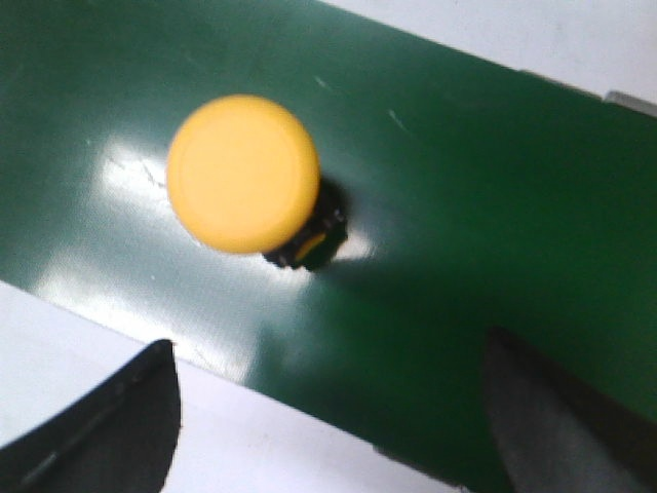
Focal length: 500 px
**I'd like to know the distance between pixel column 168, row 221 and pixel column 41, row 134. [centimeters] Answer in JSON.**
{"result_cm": 6.4}

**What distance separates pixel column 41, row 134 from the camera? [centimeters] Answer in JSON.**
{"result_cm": 20.5}

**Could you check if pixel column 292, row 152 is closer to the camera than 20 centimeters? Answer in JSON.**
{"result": true}

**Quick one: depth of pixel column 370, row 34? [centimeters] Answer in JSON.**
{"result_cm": 19.9}

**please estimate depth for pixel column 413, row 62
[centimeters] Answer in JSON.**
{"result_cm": 19.7}

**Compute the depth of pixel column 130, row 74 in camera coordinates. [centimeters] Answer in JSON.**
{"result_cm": 20.5}

